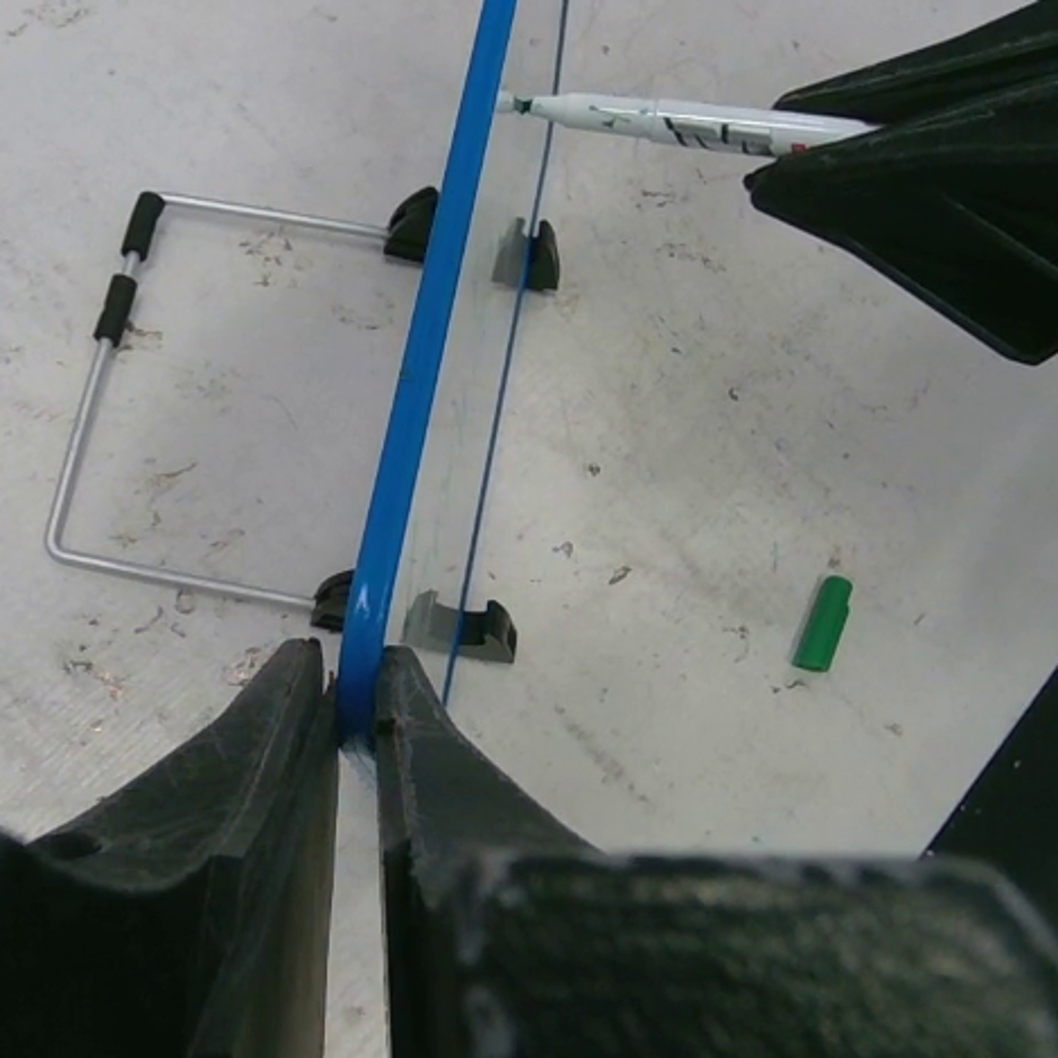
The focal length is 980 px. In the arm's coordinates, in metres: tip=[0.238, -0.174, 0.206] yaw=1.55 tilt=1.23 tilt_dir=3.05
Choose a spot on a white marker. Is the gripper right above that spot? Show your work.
White marker: pixel (765, 134)
Where the gripper would land: (351, 664)
Gap right in the image ≈ 0.097 m
Gap up in the image ≈ 0.134 m
Image right, in the arm's axes = (cos(yaw), sin(yaw)) = (cos(1.55), sin(1.55)) = (0.021, 1.000)
Image up, in the arm's axes = (-sin(yaw), cos(yaw)) = (-1.000, 0.021)
Move = gap right × image right + gap up × image up = 0.097 × (0.021, 1.000) + 0.134 × (-1.000, 0.021) = (-0.132, 0.100) m
Target = tip + move = (0.238, -0.174) + (-0.132, 0.100) = (0.106, -0.074) m
Length of the move = √((-0.132)² + 0.100²) = 0.166 m
Lined up (within 0.02 m)? 0.166 ≥ 0.02, so no
